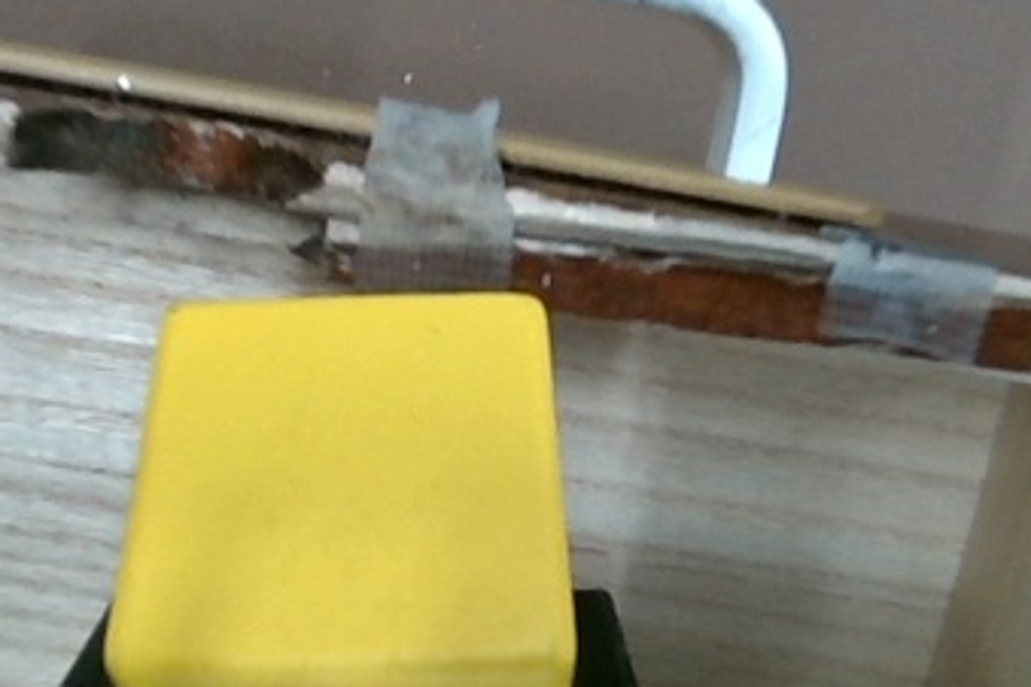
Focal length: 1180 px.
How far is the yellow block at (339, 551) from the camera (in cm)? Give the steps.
Actual span: about 4.9 cm
Endpoints: (126, 551), (567, 551)
Span in pixels = 567 - 126 = 441 px
Distance = focal length * actual span / span in pixels = 1180 * 4.9 / 441 = 13.1 cm
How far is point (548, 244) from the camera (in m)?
0.14
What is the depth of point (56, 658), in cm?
22.9
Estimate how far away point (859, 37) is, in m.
0.33
